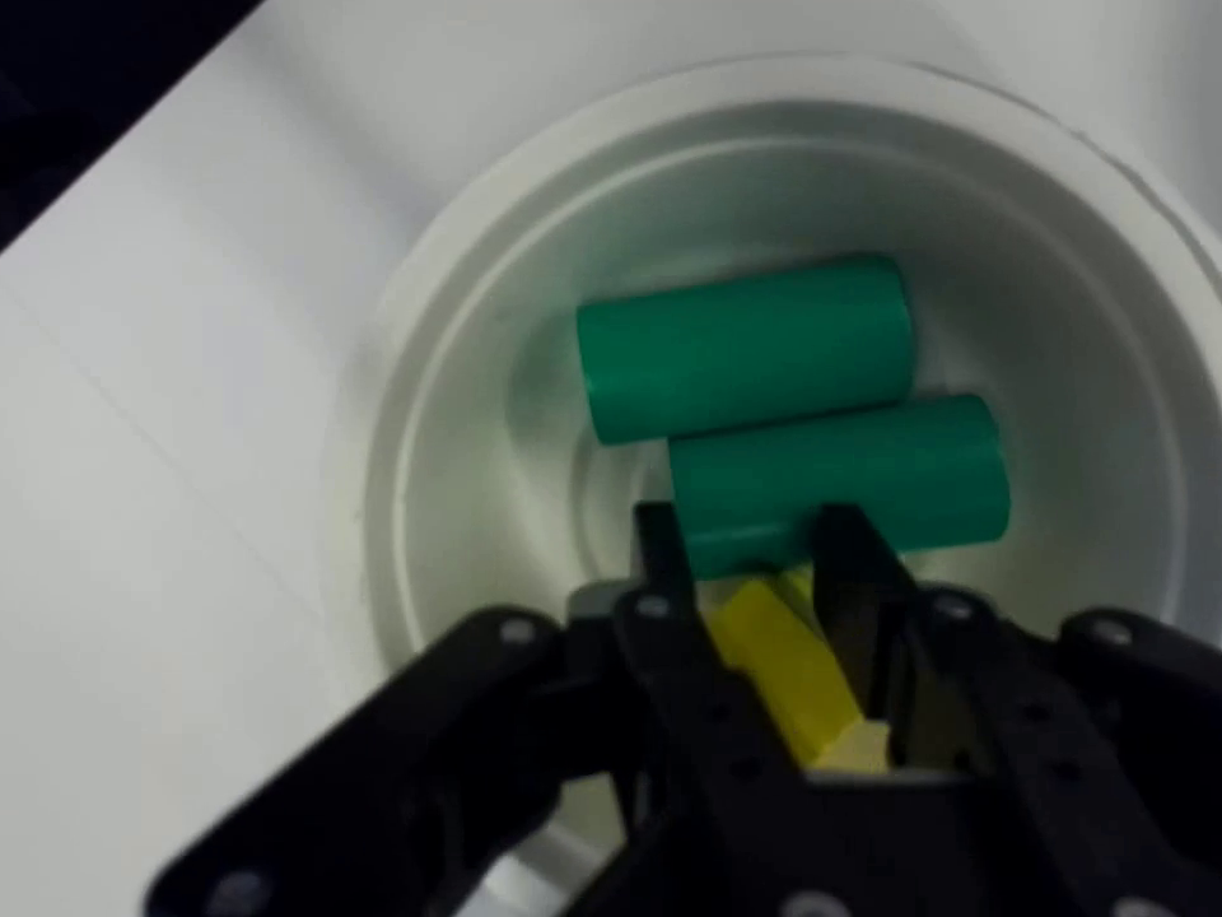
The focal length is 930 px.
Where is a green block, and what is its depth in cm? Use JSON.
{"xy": [780, 345], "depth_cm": 18.2}
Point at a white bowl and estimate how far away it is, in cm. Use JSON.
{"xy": [787, 161], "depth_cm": 16.8}
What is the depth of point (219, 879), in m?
0.081
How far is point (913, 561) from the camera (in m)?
0.208
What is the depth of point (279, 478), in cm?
21.6
